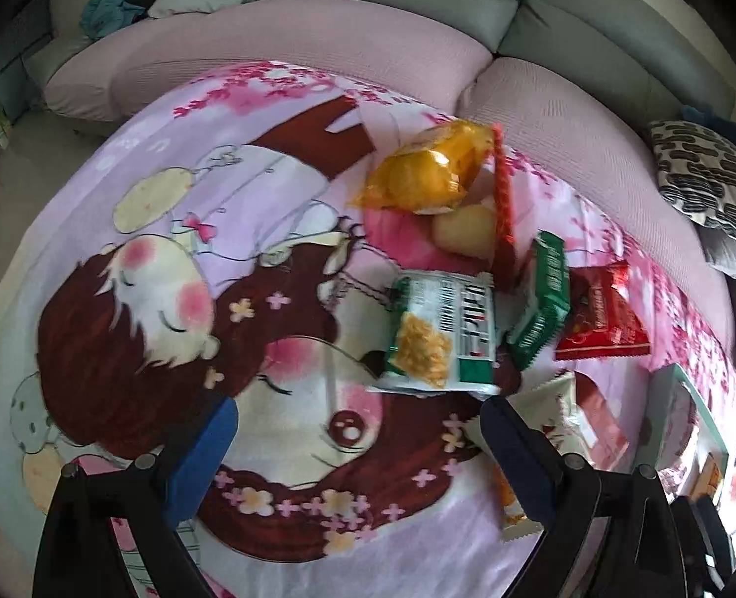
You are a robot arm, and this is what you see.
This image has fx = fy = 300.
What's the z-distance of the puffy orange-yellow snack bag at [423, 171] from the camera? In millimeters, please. I'd say 158 mm.
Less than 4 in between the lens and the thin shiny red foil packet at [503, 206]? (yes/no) no
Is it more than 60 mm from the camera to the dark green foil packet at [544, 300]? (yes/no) yes
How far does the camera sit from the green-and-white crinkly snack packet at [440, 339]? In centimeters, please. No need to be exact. It's about 14 cm away.
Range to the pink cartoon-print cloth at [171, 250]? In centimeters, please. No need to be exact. Close to 16 cm.
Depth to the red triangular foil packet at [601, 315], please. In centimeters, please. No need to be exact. I'd estimate 15 cm.
